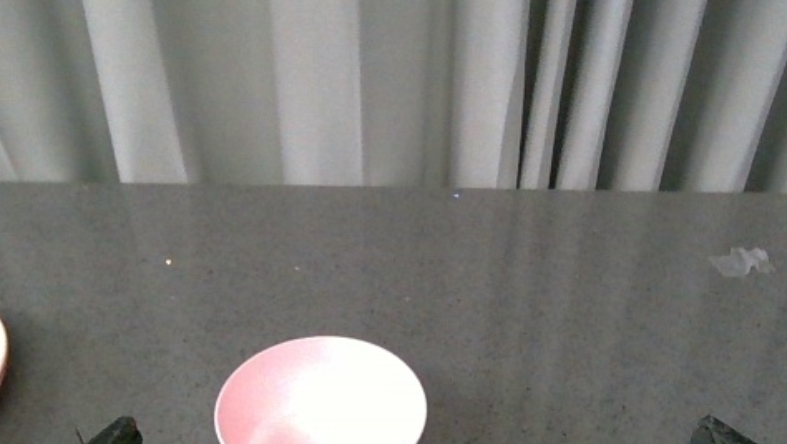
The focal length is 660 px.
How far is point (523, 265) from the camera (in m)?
0.597
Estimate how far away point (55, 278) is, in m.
0.580
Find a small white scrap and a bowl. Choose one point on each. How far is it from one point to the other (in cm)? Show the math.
Small white scrap: pixel (734, 263), depth ~ 59.8 cm
Bowl: pixel (321, 416), depth ~ 43.0 cm
Difference across the image ~ 38.1 cm
Depth difference = 59.8 - 43.0 = 16.8 cm
Straight-line distance = sqrt(difference across the image**2 + depth difference**2) = sqrt(38.1**2 + 16.8**2) = 41.6 cm
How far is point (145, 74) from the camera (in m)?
0.680
